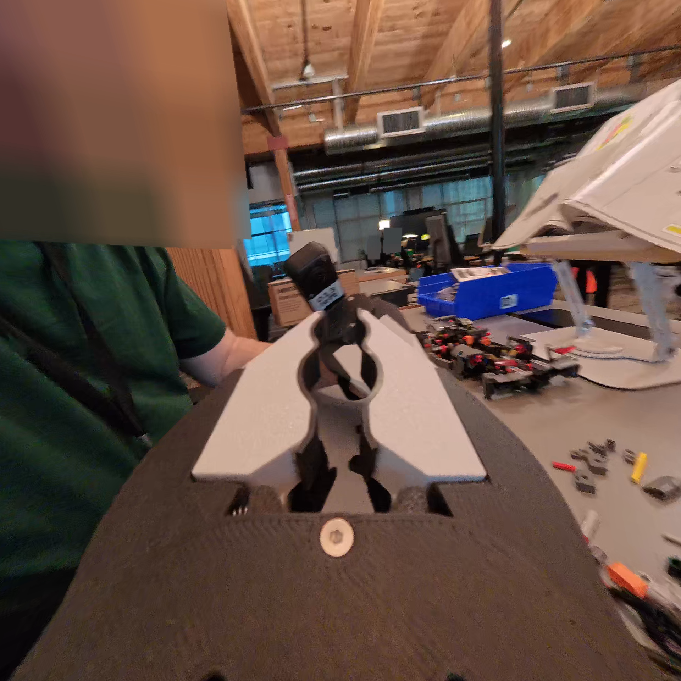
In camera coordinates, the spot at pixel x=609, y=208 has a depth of 0.315 meters.
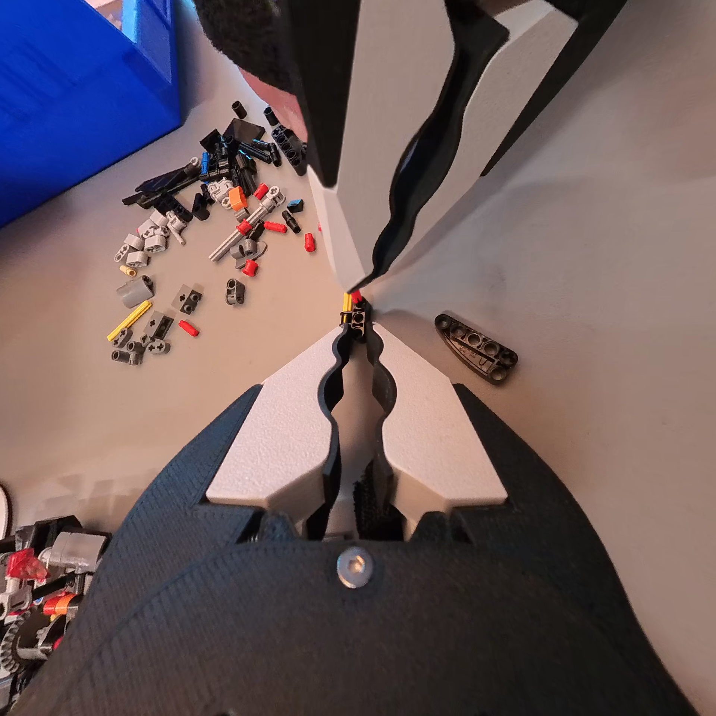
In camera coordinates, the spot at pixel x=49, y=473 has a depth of 0.204 meters.
